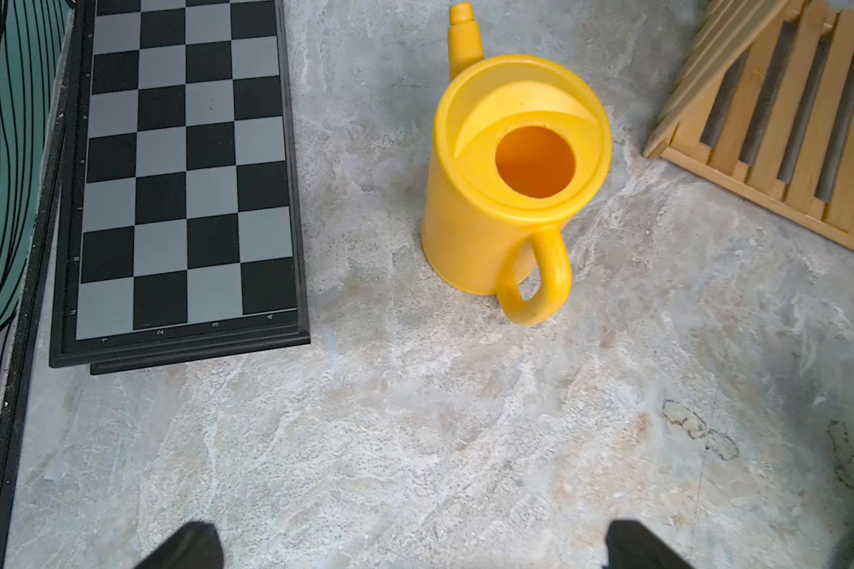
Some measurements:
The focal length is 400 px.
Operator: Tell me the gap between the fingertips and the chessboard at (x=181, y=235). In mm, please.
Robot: 264
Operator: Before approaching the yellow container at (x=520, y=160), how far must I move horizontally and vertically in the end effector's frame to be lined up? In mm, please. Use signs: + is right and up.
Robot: [62, 57]
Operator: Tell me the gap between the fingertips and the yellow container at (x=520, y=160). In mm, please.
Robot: 198
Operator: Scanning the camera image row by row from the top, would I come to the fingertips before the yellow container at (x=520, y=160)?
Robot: no
